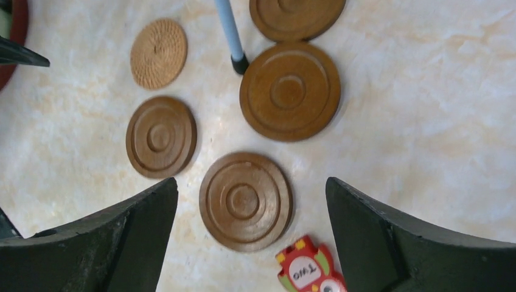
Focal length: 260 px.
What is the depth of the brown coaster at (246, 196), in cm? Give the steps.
True size: about 10.6 cm
Opposite edges: (245, 152), (245, 251)
Size in pixels = 251 - 152 = 99 px
Depth = focal length * true size / size in pixels = 260 * 10.6 / 99 = 27.8 cm
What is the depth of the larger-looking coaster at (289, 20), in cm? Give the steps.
True size: about 9.2 cm
Opposite edges: (253, 20), (335, 20)
Size in pixels = 335 - 253 = 82 px
Depth = focal length * true size / size in pixels = 260 * 9.2 / 82 = 29.2 cm
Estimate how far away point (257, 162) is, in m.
0.286
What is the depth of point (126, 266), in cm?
8.8
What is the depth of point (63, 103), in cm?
43.6
